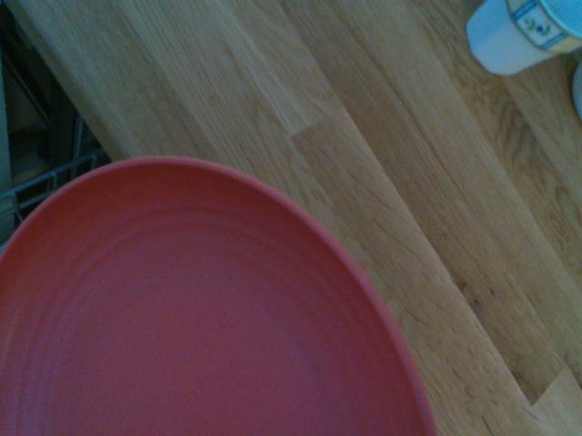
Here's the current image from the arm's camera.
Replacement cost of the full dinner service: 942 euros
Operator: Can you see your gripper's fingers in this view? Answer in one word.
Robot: No
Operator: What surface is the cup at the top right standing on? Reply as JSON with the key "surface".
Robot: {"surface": "wooden worktop"}
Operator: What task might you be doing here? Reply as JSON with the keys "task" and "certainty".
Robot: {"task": "possibly moving dishes to or from a dish rack", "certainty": "low"}
Operator: Which sits closer to the camera, the patterned cup at 518,37 or pixel 150,117, in this frame? Answer in a sentence.
Robot: For the patterned cup at 518,37 versus pixel 150,117, closer to the camera is pixel 150,117.
Operator: Could you check which is nearer to the camera, pixel 111,21 or pixel 363,168? Answer in a sentence.
Robot: Of the two, pixel 111,21 and pixel 363,168, the one nearest the camera is pixel 111,21.
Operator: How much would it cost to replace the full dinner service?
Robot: Replacing the full dinner service would cost 942 euros.
Operator: Which is the closer of the two, pixel 327,133 or pixel 117,89? Answer in a sentence.
Robot: Looking at pixel 327,133 and pixel 117,89, what sits nearer the lens is pixel 117,89.
